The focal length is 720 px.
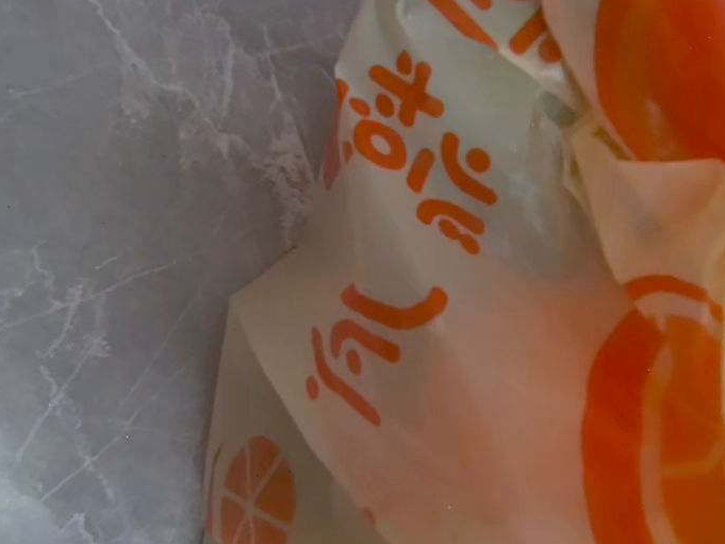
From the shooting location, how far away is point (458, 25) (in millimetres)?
120

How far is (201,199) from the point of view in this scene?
8.23 inches

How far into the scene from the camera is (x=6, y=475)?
194mm

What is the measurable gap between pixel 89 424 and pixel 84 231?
0.049 meters

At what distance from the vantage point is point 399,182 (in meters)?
0.122

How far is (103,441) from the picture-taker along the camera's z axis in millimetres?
201

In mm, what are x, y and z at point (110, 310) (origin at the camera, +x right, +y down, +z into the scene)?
(-69, 10, 202)

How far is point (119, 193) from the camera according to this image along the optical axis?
0.203 m

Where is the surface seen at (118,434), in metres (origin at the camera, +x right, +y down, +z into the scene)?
(-0.066, 0.042, 0.202)

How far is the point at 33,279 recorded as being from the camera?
19.7 centimetres

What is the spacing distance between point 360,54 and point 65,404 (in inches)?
4.99

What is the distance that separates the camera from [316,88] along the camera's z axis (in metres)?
0.218

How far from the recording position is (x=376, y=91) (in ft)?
0.410

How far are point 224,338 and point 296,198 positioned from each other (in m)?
0.044

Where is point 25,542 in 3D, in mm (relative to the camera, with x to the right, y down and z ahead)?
(-88, 66, 195)
